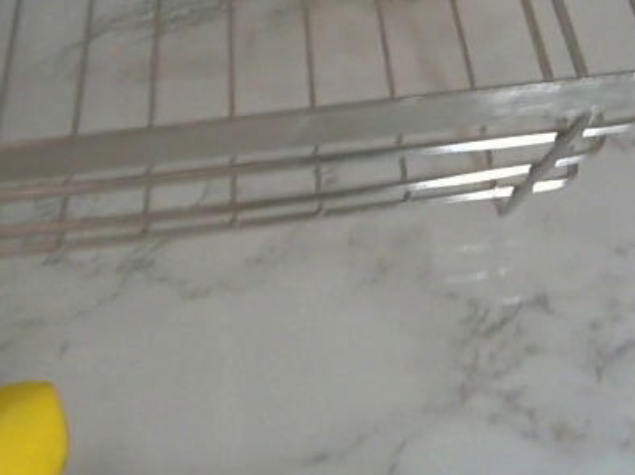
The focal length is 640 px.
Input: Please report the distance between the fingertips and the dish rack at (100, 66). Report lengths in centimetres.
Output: 23.7 cm
